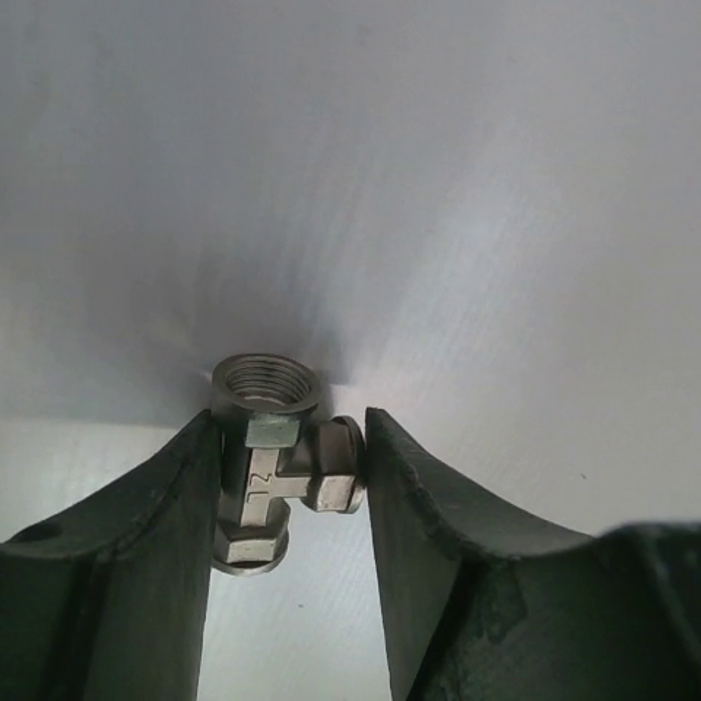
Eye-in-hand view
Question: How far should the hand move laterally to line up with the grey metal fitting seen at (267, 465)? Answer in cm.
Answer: left: 0.6 cm

